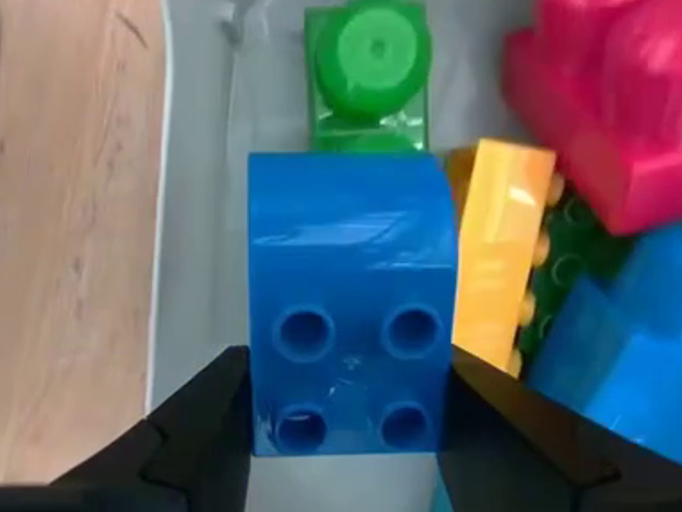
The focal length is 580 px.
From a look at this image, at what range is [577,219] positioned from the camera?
0.15 m

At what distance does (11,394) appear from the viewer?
17.7cm

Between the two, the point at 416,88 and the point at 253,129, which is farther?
the point at 253,129

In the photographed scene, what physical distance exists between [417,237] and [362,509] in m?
0.13

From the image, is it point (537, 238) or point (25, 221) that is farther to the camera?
point (25, 221)

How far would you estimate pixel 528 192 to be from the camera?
14.6 cm

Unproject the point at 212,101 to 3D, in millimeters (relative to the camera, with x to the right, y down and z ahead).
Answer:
(-34, -41, 151)

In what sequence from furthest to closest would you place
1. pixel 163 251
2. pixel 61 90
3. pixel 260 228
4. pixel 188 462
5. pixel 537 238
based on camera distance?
pixel 61 90, pixel 537 238, pixel 163 251, pixel 260 228, pixel 188 462

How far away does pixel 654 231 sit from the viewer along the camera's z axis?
131 mm

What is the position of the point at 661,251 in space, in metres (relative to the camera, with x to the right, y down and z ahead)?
(0.066, -0.001, 0.127)

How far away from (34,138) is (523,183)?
0.14m

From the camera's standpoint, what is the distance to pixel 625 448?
0.07 metres

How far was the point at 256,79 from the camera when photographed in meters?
0.17

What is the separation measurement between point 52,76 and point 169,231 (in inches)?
3.33

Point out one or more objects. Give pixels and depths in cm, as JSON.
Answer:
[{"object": "green brick", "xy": [369, 59], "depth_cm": 13.2}, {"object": "blue brick", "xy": [353, 308], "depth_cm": 9.1}]

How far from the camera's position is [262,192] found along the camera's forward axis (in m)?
0.09

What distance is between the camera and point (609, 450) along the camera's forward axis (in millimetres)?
67

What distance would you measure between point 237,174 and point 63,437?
0.338 ft
